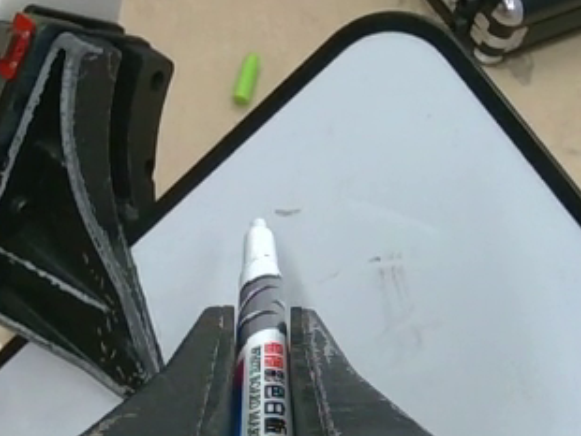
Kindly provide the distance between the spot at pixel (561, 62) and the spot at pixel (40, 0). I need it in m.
Roughly 0.459 metres in a straight line.
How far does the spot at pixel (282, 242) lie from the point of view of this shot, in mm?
Roughly 225 millimetres.
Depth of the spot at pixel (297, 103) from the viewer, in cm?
The camera is 22.2 centimetres from the spot at pixel (297, 103).
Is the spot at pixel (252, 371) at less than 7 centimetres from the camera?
no
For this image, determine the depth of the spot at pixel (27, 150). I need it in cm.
Roughly 24.7 centimetres.
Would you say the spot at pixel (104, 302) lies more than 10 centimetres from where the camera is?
yes
